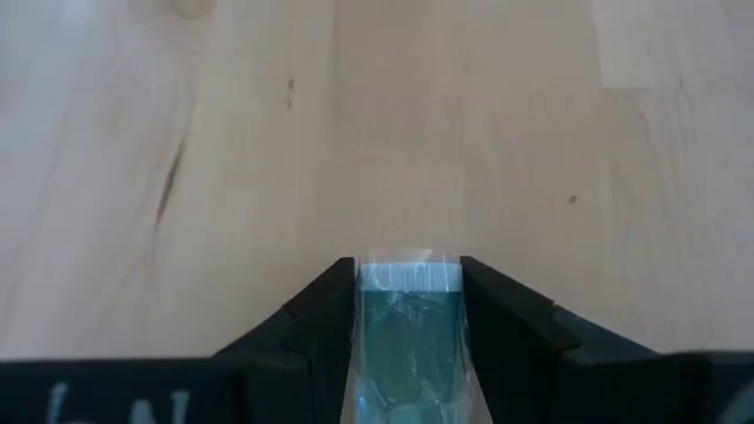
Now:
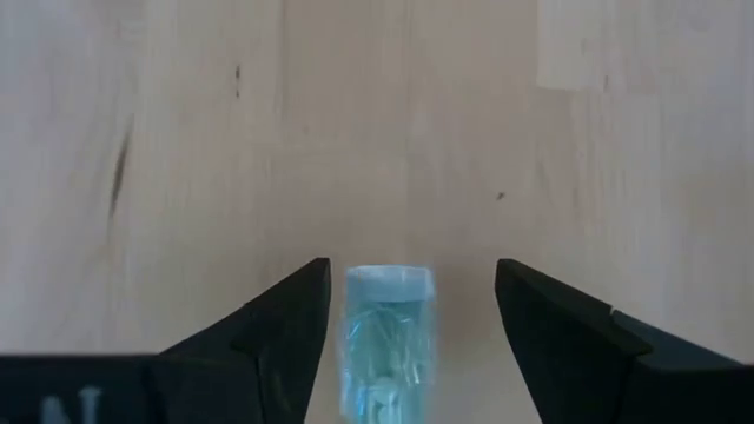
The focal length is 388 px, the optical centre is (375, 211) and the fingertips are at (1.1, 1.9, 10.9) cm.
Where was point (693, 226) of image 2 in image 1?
out of view
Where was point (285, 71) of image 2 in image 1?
[337, 82]
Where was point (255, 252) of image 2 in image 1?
[297, 259]
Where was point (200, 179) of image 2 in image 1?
[248, 185]
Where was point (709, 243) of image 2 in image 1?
out of view
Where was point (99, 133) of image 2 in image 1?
[156, 142]
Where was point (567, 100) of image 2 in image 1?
[636, 101]
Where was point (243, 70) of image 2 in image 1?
[296, 82]
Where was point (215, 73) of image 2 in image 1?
[268, 85]
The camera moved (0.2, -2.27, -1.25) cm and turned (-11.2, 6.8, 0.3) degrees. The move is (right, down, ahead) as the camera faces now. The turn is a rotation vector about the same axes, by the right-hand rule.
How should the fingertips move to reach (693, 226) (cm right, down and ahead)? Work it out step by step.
Match in image 1: out of view, so can't triangulate
Depth by eye ≈ 14.3 cm
Right of the camera ≈ 11.9 cm
Down from the camera ≈ 0.6 cm
Offset = (right, down, depth) - fingertips = (11.9, 0.6, 14.3) - (1.1, 1.9, 10.9) = (10.8, -1.3, 3.4) cm
Between the fingers? no
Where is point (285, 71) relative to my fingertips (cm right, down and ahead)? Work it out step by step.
Match in image 1: (337, 82)
Lens distortion: small
Without the rotation = (337, 82) rotated by (11.2, -6.8, -0.3) degrees = (283, -13)
Disparity in y = -13 - 71 = -84 px
Pixels from centre = -13 - 211 = -224 px
Depth = (focal length · move down - pixels from centre · move ahead) / disparity = (388 · (-2.27) - (-224) · (-1.25)) / (-84) = (-880.76 - 280) / (-84) = -1160.76 / (-84) = 13.8 cm
Right of the camera = (x - centre x) · depth / focal length = (285 - 375) · 13.8 / 388 = -3.2 cm
Down from the camera = (y - centre y) · depth / focal length = (71 - 211) · 13.8 / 388 = -5.0 cm
Offset = (right, down, depth) - fingertips = (-3.2, -5.0, 13.8) - (1.1, 1.9, 10.9) = (-4.3, -6.9, 2.9) cm
Between the fingers? no
